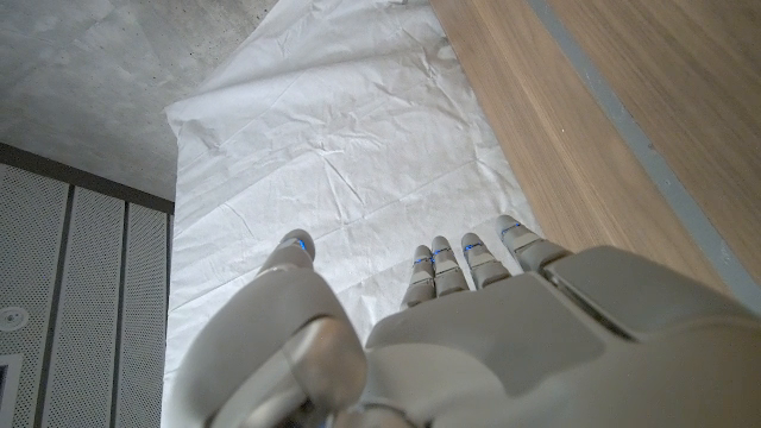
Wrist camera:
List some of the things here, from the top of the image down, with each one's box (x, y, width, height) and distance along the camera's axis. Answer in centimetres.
wooden panel: [432, 0, 295, 292], 28.5 cm
white fabric sheet: [164, 0, 373, 398], 60.2 cm
grey perforated panel: [43, 188, 82, 239], 93.6 cm
grey perforated panel: [117, 204, 49, 224], 117.6 cm

